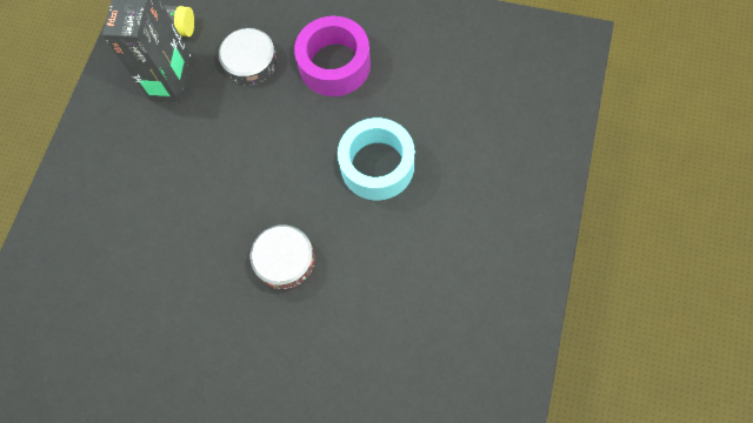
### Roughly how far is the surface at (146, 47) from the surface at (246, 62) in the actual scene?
About 16 centimetres.

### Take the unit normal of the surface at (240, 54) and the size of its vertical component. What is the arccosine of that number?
About 0 degrees.

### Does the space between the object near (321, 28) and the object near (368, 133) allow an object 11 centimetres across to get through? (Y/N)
N.

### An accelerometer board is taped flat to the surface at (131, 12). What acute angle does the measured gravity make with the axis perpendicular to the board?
About 0 degrees.

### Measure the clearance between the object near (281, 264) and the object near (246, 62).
About 25 centimetres.

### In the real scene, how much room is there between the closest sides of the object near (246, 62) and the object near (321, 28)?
About 4 centimetres.

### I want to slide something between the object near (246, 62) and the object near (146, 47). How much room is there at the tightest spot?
About 6 centimetres.

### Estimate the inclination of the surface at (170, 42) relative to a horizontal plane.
About 90 degrees.

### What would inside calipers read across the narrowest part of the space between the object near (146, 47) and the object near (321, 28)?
About 18 centimetres.

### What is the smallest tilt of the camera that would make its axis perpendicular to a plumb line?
About 70 degrees.

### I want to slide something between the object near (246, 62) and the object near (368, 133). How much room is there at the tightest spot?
About 17 centimetres.

